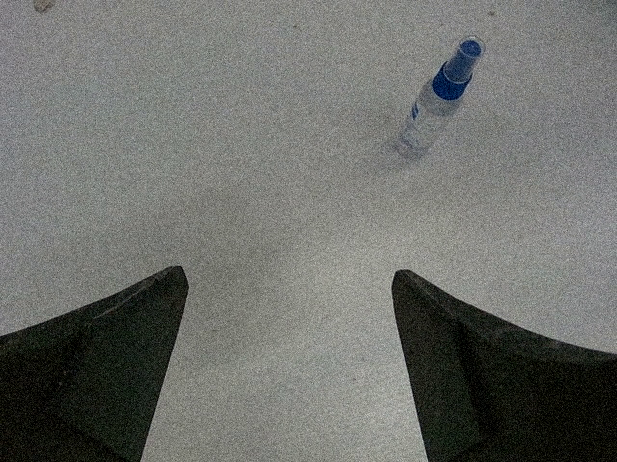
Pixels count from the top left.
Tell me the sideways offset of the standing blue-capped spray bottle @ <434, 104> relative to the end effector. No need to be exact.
10 centimetres right
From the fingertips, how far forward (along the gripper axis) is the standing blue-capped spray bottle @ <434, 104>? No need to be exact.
approx. 17 centimetres
